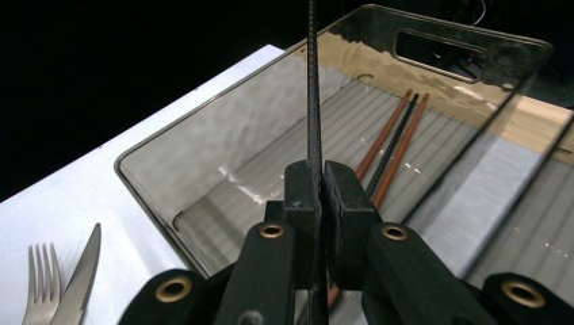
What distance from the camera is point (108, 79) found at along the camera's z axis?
1.204 feet

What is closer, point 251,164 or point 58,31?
point 251,164

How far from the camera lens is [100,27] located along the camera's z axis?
34.7 cm

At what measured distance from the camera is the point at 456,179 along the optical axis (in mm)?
201

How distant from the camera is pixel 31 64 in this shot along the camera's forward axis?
31.7cm

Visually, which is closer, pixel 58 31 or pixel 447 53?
pixel 58 31

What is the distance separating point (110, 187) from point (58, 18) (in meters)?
0.208

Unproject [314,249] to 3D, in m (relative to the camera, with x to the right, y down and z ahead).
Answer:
(0.007, 0.022, 0.076)

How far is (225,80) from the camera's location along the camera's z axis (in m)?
0.363

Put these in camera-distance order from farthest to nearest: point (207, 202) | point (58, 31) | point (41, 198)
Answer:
point (58, 31) → point (41, 198) → point (207, 202)

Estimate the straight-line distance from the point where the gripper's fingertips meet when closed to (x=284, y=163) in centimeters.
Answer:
14.7

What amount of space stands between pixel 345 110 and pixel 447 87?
0.093m

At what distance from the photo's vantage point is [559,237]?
0.185 meters

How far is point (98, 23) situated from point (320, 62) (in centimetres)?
27.2

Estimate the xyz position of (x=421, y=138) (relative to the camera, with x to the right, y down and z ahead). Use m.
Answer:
(0.118, -0.021, 0.256)

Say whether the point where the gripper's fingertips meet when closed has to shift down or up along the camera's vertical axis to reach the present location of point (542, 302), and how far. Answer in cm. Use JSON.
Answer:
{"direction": "down", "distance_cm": 1.9}

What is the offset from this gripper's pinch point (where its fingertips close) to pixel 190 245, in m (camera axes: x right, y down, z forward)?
(-0.080, 0.055, 0.103)

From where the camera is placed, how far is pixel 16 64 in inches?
12.29

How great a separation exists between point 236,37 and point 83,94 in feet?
0.821

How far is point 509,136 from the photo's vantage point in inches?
9.55

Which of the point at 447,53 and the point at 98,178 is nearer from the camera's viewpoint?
the point at 98,178

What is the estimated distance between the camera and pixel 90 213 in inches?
10.06

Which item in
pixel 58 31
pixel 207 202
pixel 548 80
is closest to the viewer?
pixel 207 202

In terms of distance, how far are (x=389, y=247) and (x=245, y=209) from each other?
18.0 centimetres

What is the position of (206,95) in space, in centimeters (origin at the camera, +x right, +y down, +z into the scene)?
(-9.5, -7.9, 34.8)

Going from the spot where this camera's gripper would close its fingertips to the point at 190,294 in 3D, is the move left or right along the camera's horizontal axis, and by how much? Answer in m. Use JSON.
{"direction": "left", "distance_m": 0.027}

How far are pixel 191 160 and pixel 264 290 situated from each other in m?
0.187
